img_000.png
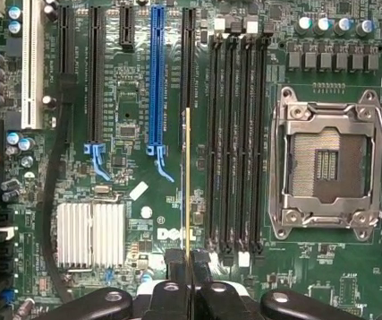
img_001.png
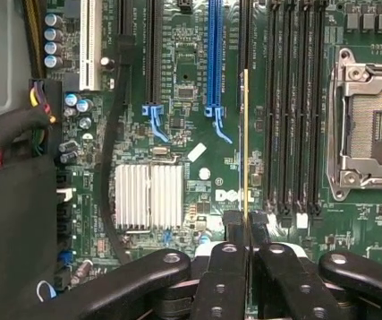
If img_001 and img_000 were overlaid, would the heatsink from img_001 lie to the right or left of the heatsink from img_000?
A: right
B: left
A
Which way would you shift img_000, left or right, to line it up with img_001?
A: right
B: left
A
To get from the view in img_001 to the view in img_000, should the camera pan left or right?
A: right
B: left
A
